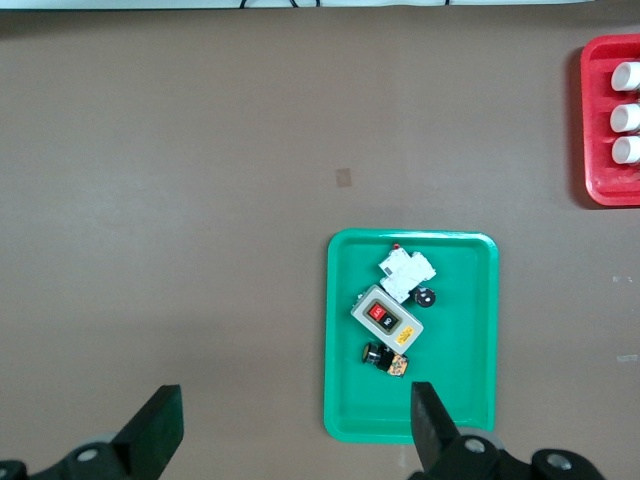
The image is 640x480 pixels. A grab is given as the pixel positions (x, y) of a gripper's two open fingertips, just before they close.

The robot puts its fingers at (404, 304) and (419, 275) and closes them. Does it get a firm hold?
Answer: No

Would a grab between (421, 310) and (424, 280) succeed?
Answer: Yes

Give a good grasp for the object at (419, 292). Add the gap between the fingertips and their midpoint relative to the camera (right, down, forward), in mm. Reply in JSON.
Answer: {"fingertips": [[413, 309], [428, 280]], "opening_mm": 50, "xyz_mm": [151, 78, 598]}

